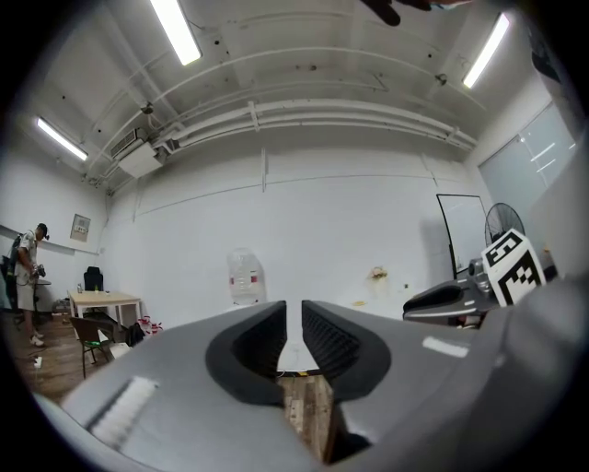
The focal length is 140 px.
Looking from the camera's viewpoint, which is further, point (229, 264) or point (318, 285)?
point (318, 285)

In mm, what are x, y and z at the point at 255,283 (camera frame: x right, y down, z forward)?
(-360, 423, 1139)

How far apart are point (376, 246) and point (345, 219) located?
433mm

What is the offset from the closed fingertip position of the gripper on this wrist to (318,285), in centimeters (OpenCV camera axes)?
(20.2, 42.5, 114.8)

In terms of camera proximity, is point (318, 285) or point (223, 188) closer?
point (318, 285)

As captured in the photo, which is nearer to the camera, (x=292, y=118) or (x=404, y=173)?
(x=292, y=118)

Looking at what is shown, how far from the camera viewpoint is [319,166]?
1.594m

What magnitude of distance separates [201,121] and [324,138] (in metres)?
1.619

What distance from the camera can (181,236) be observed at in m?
1.463

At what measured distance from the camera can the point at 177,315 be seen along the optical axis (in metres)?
1.210

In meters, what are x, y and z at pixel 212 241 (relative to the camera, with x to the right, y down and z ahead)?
(-0.959, 0.070, 1.424)

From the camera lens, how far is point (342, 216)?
4.647 feet

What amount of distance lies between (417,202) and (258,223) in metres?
1.987

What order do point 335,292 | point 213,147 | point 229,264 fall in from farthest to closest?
point 213,147, point 335,292, point 229,264

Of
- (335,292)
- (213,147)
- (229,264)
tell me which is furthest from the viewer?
(213,147)

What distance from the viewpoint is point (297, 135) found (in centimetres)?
176.6

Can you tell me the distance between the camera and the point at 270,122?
133.0cm

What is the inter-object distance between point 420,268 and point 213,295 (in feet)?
7.504

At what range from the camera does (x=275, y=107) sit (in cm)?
114.7

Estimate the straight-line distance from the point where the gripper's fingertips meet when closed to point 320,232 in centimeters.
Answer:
129.8

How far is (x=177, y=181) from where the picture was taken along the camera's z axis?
1.718m

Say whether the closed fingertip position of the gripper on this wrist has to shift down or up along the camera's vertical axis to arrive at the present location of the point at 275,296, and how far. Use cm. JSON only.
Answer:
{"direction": "down", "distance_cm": 53.6}

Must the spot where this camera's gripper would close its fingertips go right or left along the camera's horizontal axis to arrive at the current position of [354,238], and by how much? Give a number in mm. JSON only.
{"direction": "right", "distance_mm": 585}

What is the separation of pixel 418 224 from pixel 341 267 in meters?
1.122

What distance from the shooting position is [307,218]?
1.432 meters

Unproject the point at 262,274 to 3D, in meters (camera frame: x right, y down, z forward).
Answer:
(-0.335, 0.388, 1.312)

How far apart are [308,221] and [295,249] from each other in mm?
317
